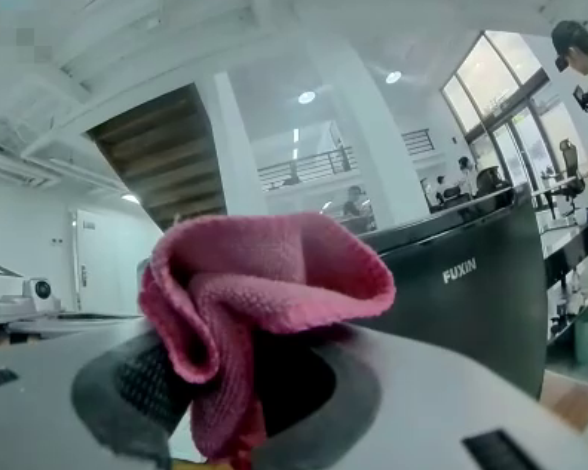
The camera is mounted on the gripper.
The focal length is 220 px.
I'd like the distance from the camera to pixel (174, 208).
Options: 4.53 m | 0.88 m | 2.63 m | 1.52 m
-> 2.63 m
Pixel (153, 125): more than 0.93 m from the lens or not?
Options: No | Yes
-> Yes
Which one is closer to the lens, pixel (183, 40) or pixel (115, 25), in this image?
Options: pixel (183, 40) | pixel (115, 25)
-> pixel (115, 25)
Pixel (58, 73) and pixel (103, 147): distance?
Options: 2.84 m | 0.97 m | 1.66 m
-> 0.97 m
Work out how far pixel (103, 147) is from the camera's viewpoint.
Options: 1.70 m | 0.97 m
-> 1.70 m
How far into the scene is pixel (216, 119), counting from the camera?
Options: 1.41 m | 0.81 m
-> 1.41 m
